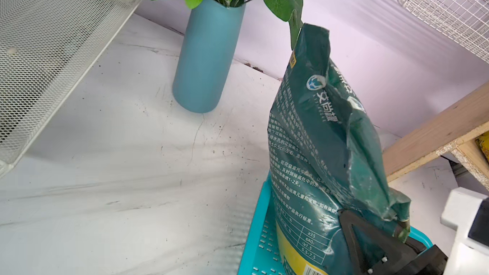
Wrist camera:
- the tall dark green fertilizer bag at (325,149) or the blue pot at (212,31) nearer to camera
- The tall dark green fertilizer bag
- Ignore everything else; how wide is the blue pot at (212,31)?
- Approx. 84 millimeters
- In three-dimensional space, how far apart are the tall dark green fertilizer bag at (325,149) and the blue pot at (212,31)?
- Approx. 244 millimeters
